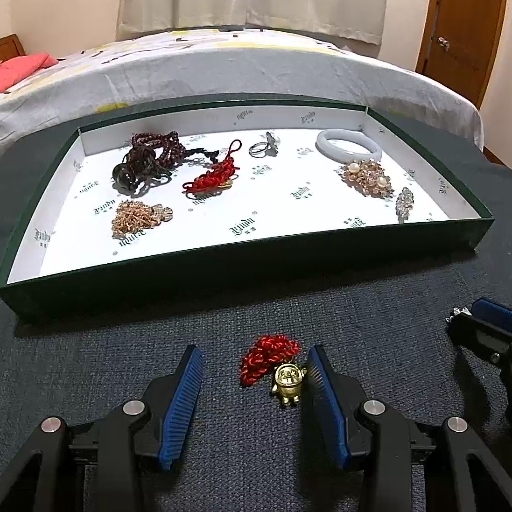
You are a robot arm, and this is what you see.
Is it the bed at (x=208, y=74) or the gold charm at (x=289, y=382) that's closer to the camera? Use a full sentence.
In the comparison between the bed at (x=208, y=74) and the gold charm at (x=289, y=382), the closer to the camera is the gold charm.

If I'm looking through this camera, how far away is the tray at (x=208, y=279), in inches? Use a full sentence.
The tray at (x=208, y=279) sits 5.3 inches from the camera.

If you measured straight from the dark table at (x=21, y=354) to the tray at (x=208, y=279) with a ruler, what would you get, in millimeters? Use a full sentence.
The straight-line distance between the dark table at (x=21, y=354) and the tray at (x=208, y=279) is 117 millimeters.

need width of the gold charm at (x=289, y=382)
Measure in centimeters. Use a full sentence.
The physical width of the gold charm at (x=289, y=382) comes out to 1.3 centimeters.

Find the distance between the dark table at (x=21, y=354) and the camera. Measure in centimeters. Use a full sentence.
Relative to the camera, the dark table at (x=21, y=354) sits at a depth of 11.7 centimeters.

